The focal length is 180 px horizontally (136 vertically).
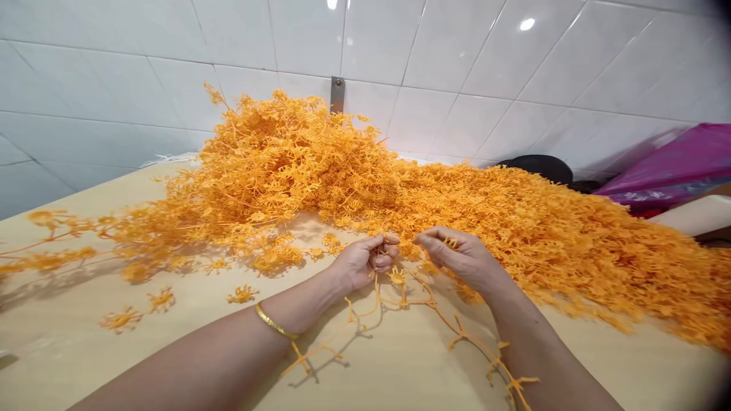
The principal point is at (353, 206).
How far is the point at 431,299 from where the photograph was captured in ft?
0.819

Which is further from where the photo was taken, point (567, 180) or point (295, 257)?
point (567, 180)

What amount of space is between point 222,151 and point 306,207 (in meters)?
0.223

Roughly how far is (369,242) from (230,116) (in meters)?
0.379

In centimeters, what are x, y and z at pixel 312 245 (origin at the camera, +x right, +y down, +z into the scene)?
(-7.0, 8.9, 30.5)

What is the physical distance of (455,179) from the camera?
0.462 m

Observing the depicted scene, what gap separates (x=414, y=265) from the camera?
0.301 meters

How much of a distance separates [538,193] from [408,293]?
1.191 feet

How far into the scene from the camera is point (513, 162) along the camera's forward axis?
531mm

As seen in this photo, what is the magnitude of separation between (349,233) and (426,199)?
0.183 metres

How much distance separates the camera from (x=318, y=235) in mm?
327

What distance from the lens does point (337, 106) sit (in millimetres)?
468

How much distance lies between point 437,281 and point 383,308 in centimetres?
10.4

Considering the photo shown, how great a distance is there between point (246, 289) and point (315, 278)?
0.321 ft

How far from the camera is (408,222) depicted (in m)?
0.334

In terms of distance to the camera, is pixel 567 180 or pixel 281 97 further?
pixel 567 180

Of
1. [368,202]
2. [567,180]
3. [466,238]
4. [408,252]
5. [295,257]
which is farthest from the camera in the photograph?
[567,180]

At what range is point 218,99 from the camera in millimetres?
363

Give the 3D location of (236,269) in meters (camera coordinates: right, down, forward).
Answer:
(-0.166, 0.119, 0.255)

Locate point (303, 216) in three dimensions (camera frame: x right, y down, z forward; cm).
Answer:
(-10.3, 2.7, 37.0)

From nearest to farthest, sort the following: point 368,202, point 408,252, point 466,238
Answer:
point 466,238
point 408,252
point 368,202

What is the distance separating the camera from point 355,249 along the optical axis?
0.782ft

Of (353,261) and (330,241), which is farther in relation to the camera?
(330,241)
